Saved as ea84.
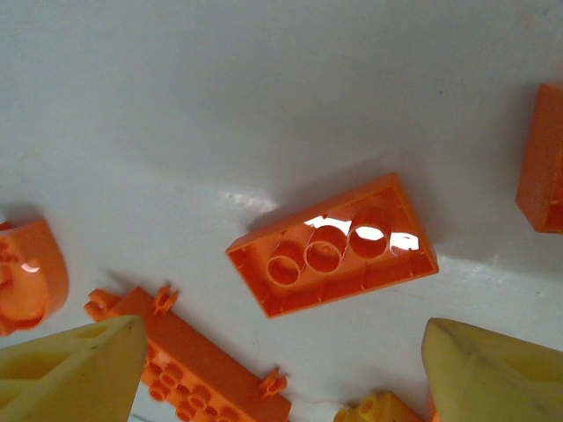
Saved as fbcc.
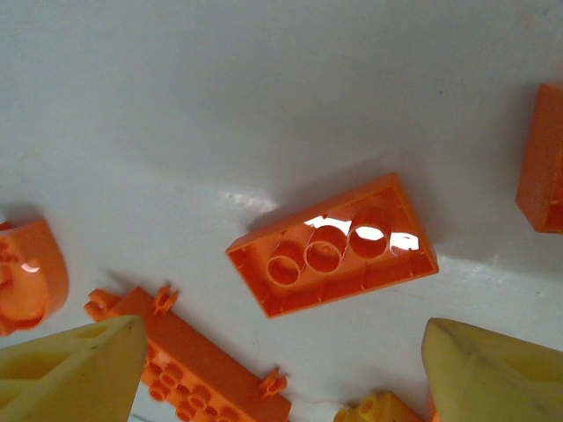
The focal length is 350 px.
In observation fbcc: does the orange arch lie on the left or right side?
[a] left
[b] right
a
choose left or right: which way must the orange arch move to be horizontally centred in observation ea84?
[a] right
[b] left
a
